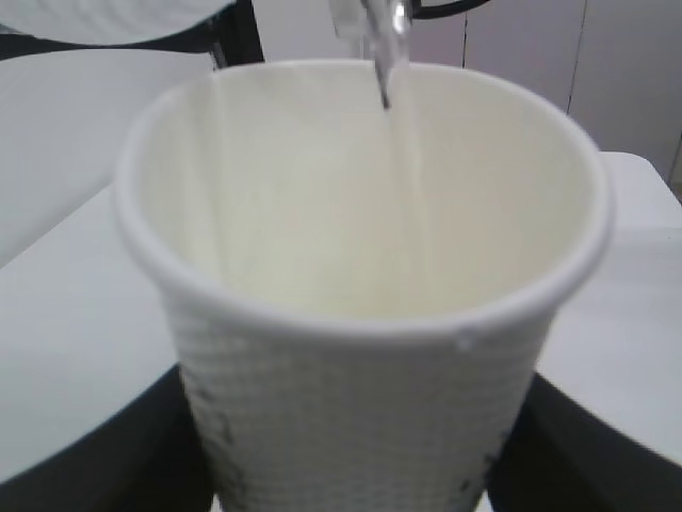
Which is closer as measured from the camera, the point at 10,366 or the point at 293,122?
the point at 293,122

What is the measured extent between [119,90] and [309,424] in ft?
2.10

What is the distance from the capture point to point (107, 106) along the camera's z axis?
606 mm

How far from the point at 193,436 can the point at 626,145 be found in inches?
82.39

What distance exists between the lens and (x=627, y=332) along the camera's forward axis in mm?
347

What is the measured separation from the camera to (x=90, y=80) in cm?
57.7

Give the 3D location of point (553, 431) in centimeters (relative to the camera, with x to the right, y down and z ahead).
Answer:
(3.2, 2.9, 8.0)

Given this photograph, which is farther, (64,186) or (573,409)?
(64,186)

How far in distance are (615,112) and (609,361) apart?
177.3 centimetres

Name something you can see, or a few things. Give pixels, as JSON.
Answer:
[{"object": "water", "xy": [386, 75]}]

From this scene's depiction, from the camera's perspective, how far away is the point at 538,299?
0.07 metres

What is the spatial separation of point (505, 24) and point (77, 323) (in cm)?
181.4

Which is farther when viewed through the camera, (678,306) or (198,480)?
(678,306)

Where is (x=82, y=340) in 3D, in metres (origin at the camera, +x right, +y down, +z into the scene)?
(-0.183, 0.072, 0.374)

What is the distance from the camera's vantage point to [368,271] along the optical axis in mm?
139

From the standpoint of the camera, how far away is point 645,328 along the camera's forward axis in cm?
34.9

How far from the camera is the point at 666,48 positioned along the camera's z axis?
168.4cm

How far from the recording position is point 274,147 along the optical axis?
0.12m
